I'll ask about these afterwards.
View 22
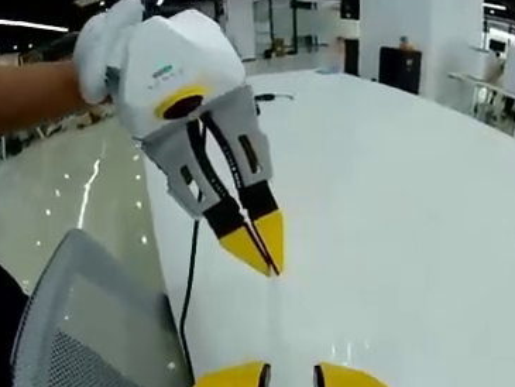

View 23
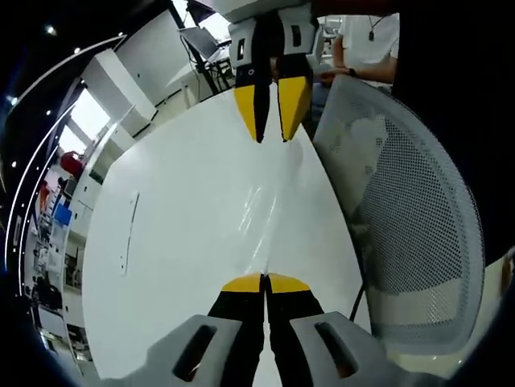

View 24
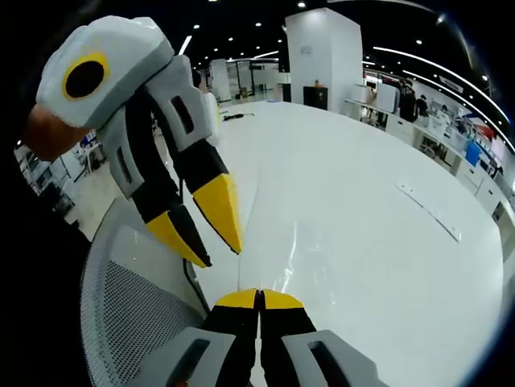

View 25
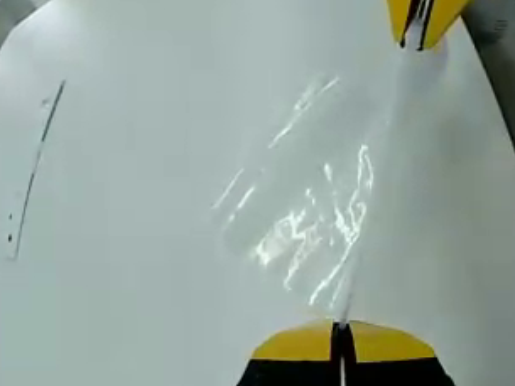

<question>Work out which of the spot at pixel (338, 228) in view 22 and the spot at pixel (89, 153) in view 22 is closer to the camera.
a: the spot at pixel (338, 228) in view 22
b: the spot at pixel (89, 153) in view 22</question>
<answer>a</answer>
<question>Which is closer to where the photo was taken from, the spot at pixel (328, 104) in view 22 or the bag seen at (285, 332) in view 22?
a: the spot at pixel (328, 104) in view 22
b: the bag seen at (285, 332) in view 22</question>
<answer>b</answer>
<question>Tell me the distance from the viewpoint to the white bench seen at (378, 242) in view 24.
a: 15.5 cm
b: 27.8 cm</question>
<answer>b</answer>
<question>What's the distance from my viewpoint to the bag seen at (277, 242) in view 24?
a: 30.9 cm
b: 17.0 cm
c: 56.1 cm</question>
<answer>a</answer>
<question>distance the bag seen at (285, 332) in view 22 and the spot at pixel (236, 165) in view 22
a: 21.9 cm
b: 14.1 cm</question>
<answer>a</answer>
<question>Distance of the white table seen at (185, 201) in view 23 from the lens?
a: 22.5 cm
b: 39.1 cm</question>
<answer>b</answer>
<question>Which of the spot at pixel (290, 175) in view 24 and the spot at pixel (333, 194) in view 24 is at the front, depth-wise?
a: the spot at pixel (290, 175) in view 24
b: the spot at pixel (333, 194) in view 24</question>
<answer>b</answer>
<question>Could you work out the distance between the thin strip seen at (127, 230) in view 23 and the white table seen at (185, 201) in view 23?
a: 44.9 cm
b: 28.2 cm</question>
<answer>b</answer>
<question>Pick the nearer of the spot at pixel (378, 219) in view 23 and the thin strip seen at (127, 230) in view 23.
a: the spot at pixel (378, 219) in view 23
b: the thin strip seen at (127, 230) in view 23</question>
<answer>a</answer>
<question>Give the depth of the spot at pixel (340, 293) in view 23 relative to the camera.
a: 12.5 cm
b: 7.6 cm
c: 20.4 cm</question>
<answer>c</answer>
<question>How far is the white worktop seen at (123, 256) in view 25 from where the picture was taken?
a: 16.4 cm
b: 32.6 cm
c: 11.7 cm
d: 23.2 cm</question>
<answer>b</answer>
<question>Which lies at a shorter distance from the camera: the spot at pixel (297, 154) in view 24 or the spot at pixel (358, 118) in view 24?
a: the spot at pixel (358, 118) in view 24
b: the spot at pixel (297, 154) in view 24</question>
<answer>b</answer>
